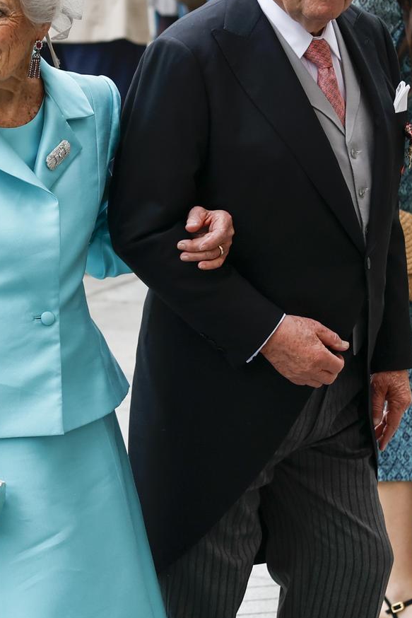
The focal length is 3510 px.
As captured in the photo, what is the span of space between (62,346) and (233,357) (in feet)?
1.05

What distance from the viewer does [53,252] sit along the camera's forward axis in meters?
5.64

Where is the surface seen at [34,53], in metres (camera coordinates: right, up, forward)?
(-0.28, 0.41, 5.71)

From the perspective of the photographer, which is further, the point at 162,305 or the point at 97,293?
the point at 97,293

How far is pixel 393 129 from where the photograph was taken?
6.14m

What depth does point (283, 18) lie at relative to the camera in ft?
19.3

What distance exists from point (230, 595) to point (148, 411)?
37 centimetres

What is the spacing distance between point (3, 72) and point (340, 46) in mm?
790

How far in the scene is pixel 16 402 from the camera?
5.65 metres

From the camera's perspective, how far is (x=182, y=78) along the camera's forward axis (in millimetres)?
5718

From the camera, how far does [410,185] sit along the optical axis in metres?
7.85

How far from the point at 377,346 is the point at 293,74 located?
2.61ft

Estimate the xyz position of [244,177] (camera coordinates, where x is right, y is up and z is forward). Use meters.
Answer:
(0.06, 0.22, 5.79)

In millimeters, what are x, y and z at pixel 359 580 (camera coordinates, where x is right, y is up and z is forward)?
(280, -495, 6400)

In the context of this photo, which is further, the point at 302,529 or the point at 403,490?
the point at 403,490

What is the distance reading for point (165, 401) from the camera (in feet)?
20.3

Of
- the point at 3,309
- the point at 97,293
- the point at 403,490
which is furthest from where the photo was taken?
the point at 97,293

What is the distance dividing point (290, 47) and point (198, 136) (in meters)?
0.27

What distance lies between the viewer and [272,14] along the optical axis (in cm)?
589

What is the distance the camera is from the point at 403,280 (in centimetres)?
652

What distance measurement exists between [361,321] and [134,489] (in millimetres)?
537

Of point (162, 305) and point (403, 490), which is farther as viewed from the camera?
point (403, 490)

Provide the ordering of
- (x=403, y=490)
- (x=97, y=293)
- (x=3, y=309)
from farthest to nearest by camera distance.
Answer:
1. (x=97, y=293)
2. (x=403, y=490)
3. (x=3, y=309)
